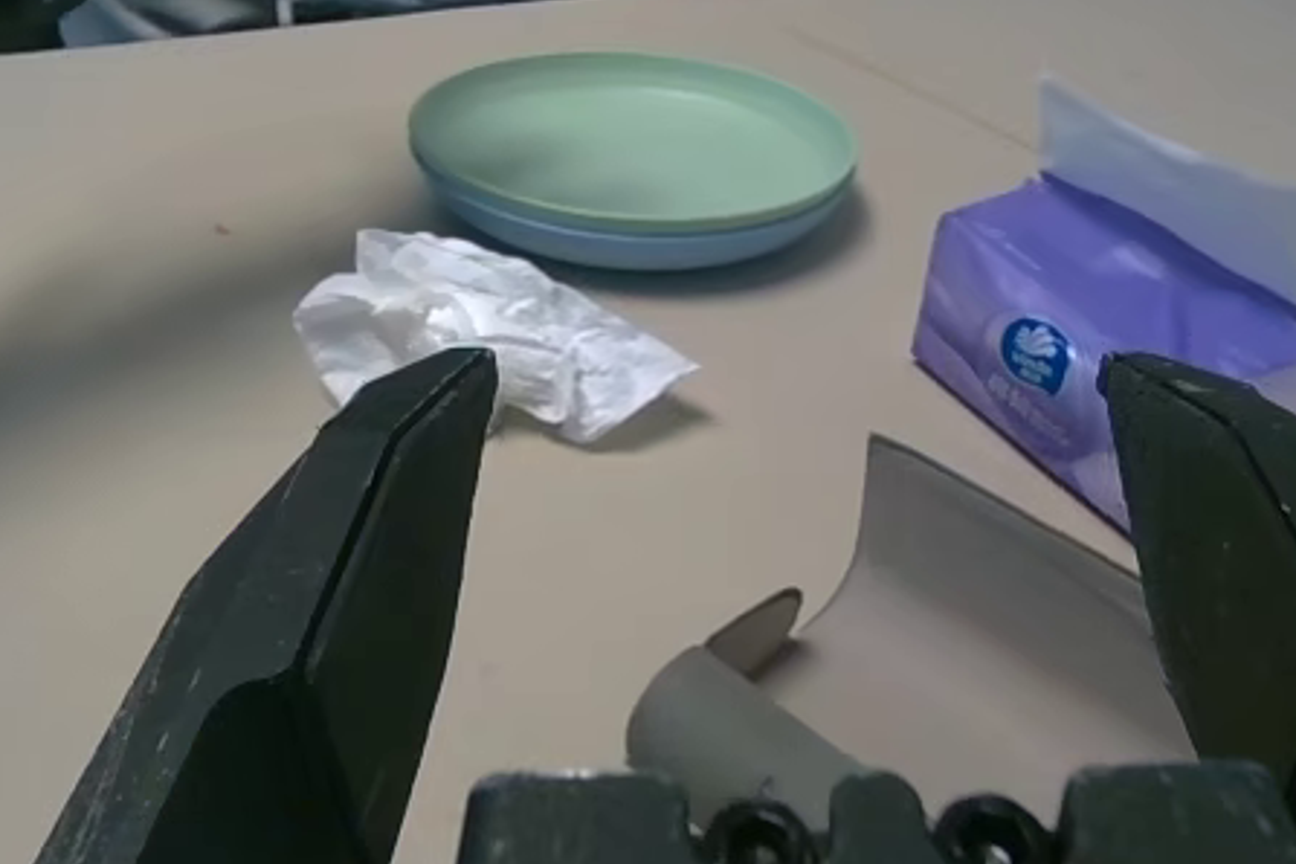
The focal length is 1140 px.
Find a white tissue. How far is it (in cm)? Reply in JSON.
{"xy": [578, 363], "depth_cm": 35.1}
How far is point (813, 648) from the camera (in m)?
0.275
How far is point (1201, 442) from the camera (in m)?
0.098
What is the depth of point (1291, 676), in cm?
8.2
